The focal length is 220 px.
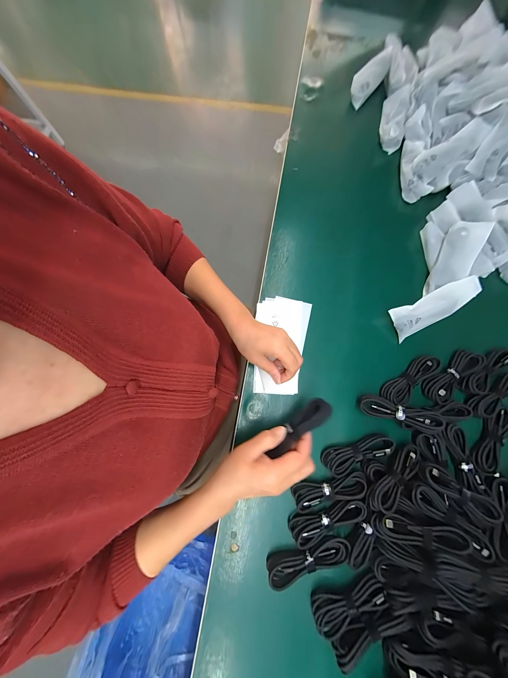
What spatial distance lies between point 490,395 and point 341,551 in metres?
0.330

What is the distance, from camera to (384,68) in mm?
474

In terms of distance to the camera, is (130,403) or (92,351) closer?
(92,351)

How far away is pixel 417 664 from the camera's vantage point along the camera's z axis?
0.260m

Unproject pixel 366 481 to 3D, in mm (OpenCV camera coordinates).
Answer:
(168, 211, 321)

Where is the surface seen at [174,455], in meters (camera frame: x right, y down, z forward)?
(-0.078, 0.115, 0.213)

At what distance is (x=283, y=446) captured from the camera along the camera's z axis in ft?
0.917

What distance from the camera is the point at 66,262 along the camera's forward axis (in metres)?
0.159

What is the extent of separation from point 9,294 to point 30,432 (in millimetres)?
86

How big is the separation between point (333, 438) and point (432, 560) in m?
0.172

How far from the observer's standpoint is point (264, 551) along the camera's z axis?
31.7cm

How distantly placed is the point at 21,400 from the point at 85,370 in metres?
0.037

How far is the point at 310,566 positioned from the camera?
297mm

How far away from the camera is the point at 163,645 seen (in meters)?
0.855

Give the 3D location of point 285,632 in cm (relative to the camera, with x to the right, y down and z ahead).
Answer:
(4.8, 44.8, 32.9)

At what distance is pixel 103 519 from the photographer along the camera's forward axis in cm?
17.7

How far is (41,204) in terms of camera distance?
5.97 inches

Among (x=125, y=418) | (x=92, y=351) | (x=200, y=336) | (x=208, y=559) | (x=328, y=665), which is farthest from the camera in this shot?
(x=208, y=559)

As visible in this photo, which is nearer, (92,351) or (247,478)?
(92,351)

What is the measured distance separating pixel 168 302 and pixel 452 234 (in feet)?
1.638

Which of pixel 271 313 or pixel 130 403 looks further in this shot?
pixel 271 313

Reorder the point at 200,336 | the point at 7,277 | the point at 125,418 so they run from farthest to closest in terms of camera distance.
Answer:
the point at 200,336 → the point at 125,418 → the point at 7,277

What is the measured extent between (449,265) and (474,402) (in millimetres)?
236
